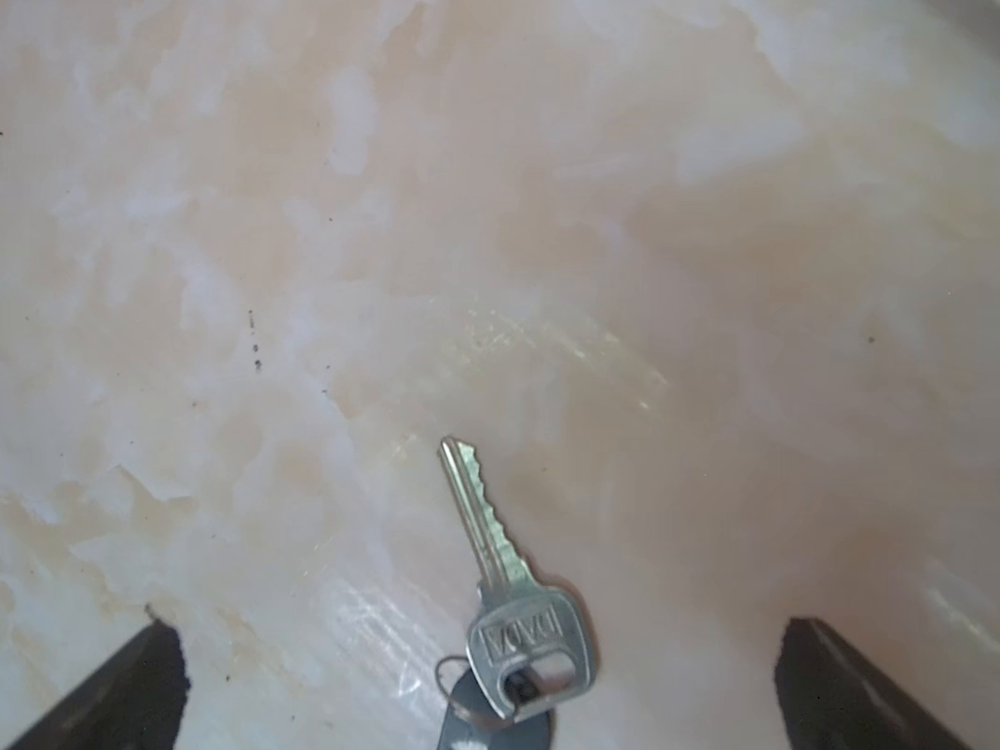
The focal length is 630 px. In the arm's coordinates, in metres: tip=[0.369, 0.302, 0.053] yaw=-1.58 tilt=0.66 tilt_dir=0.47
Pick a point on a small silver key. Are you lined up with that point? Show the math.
Small silver key: at (529, 653)
Spot straight below the gripper: (536, 578)
Gap right in the picture: about -0.001 m
Gap up in the picture: about -0.014 m
Picture right, in the arm's axes = (cos(yaw), sin(yaw)) = (cos(-1.58), sin(-1.58)) = (-0.009, -1.000)
Picture up, in the arm's axes = (-sin(yaw), cos(yaw)) = (1.000, -0.009)
Move = gap right * picture right + gap up * picture up = -0.001 * (-0.009, -1.000) + (-0.014) * (1.000, -0.009) = (-0.014, 0.001) m
New position = tip + move = (0.369, 0.302) + (-0.014, 0.001) = (0.355, 0.303) m
Distance to move = sqrt((-0.014)^2 + 0.001^2) = 0.014 m
Lined up (within 0.02 m)? 0.014 < 0.02, so yes
